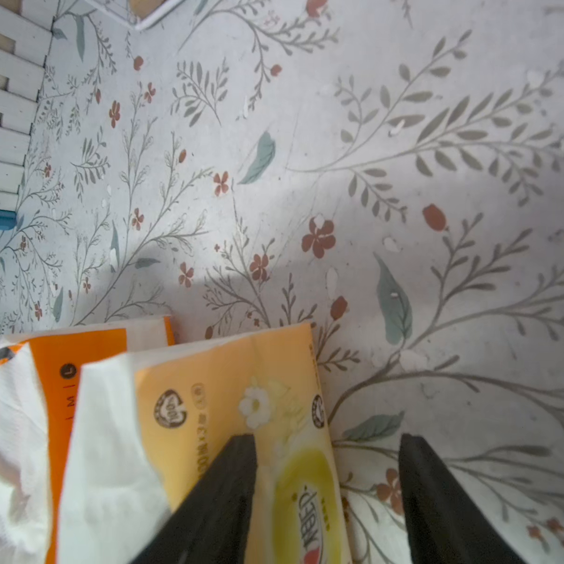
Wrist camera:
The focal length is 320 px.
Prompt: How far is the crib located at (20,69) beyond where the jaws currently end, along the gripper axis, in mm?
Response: Looks like 276 millimetres.

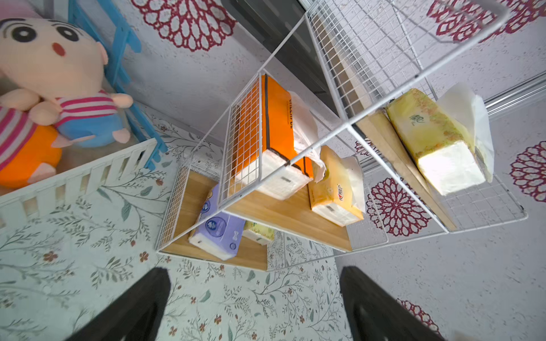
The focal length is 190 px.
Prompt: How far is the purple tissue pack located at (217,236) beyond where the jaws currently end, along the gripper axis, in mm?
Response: Looks like 238 millimetres.

